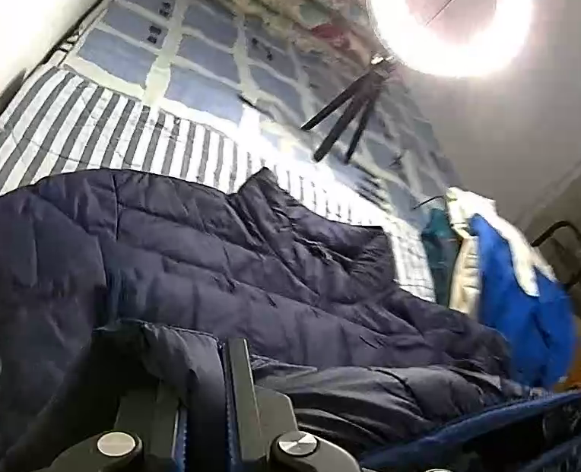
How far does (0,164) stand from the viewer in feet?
1.238

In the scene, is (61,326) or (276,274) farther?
(276,274)

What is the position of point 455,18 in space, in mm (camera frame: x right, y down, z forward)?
(277, -339, 663)

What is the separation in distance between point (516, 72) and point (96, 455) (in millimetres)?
1957

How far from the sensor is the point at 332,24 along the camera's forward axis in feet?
3.748

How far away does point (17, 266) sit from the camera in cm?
30.4

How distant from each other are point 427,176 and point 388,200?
30.8cm

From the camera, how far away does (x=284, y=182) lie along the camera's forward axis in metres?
0.665

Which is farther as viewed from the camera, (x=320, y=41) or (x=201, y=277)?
(x=320, y=41)

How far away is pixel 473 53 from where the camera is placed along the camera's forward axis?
0.699 meters

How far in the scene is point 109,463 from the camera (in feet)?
0.218

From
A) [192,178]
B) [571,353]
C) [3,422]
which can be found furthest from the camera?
[571,353]

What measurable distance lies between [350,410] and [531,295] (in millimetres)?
675

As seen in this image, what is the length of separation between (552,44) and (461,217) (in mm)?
1366

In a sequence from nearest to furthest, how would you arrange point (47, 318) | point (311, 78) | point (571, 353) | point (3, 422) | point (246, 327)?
point (3, 422) < point (47, 318) < point (246, 327) < point (571, 353) < point (311, 78)

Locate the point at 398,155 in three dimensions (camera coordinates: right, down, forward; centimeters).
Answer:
(26.1, -18.8, 108.8)

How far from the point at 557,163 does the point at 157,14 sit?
188.7 cm

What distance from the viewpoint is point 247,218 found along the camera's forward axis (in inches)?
20.88

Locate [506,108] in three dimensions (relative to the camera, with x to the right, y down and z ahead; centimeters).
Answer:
(90.2, -50.9, 173.9)

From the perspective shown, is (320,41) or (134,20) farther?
(320,41)

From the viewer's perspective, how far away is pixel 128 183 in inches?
17.51

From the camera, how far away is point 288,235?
0.550 m

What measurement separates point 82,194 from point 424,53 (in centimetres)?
56.4
